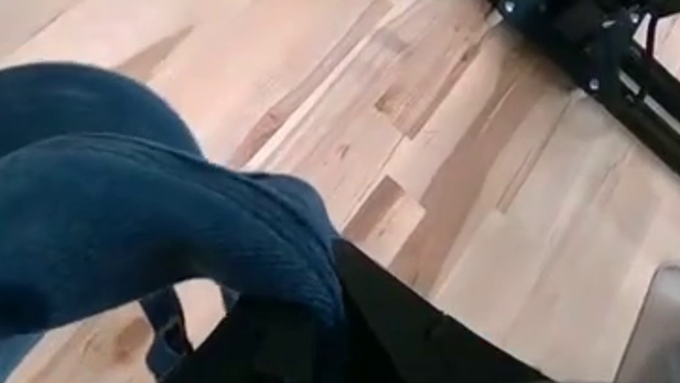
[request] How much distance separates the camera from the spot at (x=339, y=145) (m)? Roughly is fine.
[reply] 0.49 m from the camera.
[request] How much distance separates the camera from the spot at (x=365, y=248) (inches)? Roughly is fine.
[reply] 19 in, roughly.
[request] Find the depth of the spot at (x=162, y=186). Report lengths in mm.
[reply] Its depth is about 91 mm.
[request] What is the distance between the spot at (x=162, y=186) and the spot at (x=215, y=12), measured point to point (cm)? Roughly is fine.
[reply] It's about 42 cm.
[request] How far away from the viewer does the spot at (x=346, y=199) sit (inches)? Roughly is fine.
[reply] About 19 in from the camera.
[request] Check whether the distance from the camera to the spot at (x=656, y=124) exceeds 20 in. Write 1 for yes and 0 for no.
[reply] 1
